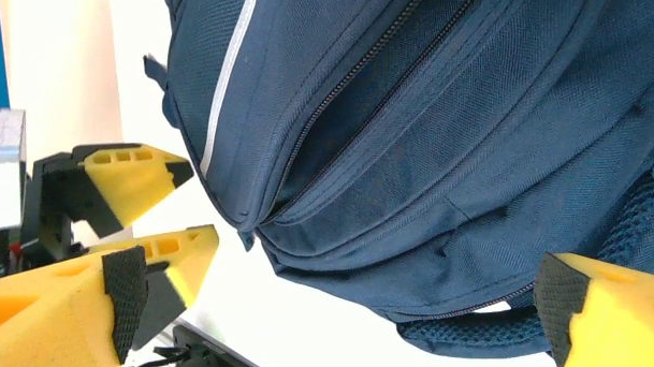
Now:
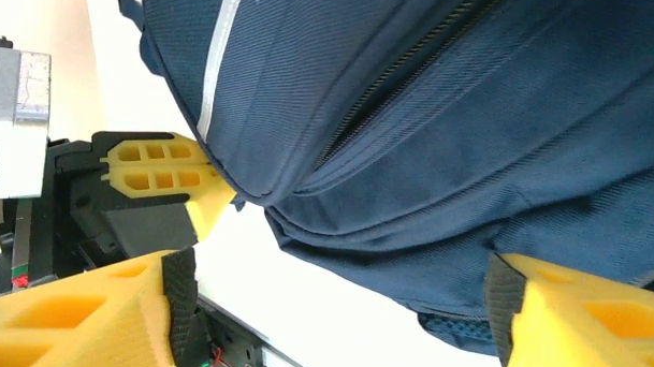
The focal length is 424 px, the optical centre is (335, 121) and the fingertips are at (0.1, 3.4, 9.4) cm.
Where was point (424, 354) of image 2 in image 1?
out of view
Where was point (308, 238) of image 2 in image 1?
[296, 262]
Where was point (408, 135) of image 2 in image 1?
[368, 167]
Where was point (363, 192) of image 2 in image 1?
[336, 216]
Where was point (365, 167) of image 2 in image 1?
[338, 196]
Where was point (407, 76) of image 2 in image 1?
[366, 120]
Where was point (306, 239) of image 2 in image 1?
[294, 263]
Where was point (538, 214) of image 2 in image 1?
[472, 223]
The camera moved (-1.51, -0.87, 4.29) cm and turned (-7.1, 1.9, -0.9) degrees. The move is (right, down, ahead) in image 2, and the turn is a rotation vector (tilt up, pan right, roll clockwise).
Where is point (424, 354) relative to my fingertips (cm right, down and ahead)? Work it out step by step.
In image 1: out of view, so can't triangulate
Estimated depth: about 28.3 cm
Right of the camera: about 6.1 cm
Down from the camera: about 15.8 cm
Offset = (right, down, depth) - fingertips = (6.1, 15.8, 28.3) - (0.1, 3.4, 9.4) = (6.0, 12.4, 18.9) cm
Is that point where the fingertips would close? no
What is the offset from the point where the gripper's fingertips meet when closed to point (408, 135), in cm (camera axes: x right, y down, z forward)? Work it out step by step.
In image 1: (368, 167)
Lens distortion: small
With the camera's turn undone = (368, 167) rotated by (7.1, -1.9, 0.9) degrees = (353, 115)
Disparity in x = 353 - 408 = -55 px
Pixels from centre = 353 - 335 = 18 px
Depth = (focal length * move right - pixels from centre * move ahead) / disparity = (424 * (-1.51) - 18 * 4.29) / (-55) = (-640.24 - 77.22) / (-55) = -717.46 / (-55) = 13.0 cm
Right of the camera = (x - centre x) * depth / focal length = (408 - 335) * 13.0 / 424 = 2.2 cm
Down from the camera = (y - centre y) * depth / focal length = (135 - 121) * 13.0 / 424 = 0.4 cm
Offset = (right, down, depth) - fingertips = (2.2, 0.4, 13.0) - (0.1, 3.4, 9.4) = (2.1, -3.0, 3.6) cm
Is that point where the fingertips would close? no
